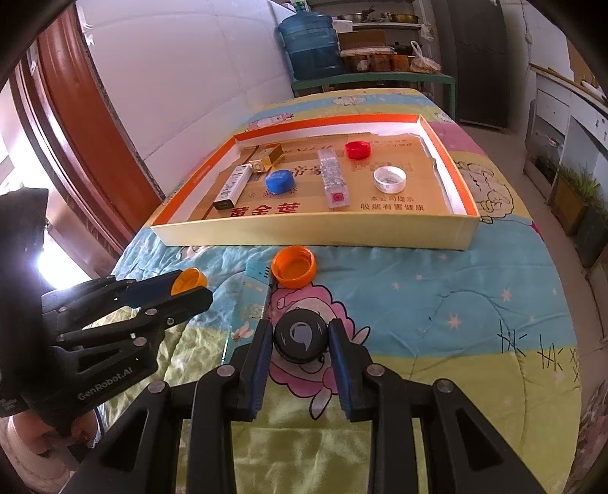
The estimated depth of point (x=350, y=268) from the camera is 16 cm.
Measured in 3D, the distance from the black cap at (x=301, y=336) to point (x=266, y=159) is 23 cm.
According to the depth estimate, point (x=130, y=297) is 14 cm from the camera.
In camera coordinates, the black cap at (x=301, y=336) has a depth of 11 cm.
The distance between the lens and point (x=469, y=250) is 14 cm.
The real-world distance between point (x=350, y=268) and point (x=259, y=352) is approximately 9 cm.
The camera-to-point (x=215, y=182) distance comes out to 30 cm.
